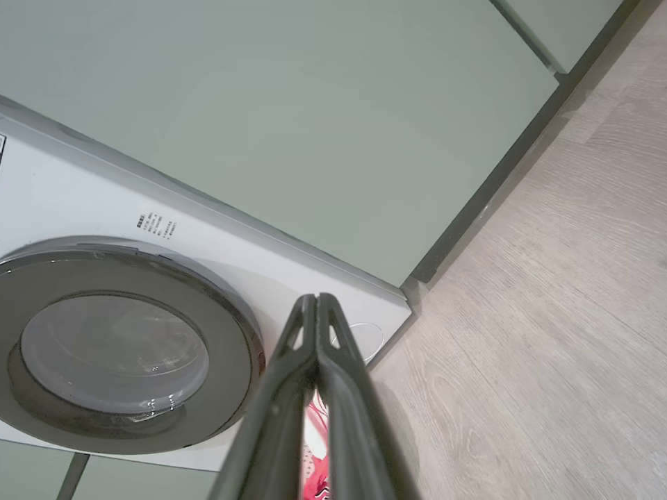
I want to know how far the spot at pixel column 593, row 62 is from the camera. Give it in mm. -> 639 mm.
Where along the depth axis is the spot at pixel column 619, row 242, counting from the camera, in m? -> 0.477 m.
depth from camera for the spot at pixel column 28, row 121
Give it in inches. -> 16.1 in.
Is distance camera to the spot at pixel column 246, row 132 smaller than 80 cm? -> Yes.
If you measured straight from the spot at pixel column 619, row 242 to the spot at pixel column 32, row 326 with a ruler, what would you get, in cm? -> 89.8 cm.
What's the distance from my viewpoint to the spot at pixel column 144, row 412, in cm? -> 65.9 cm.
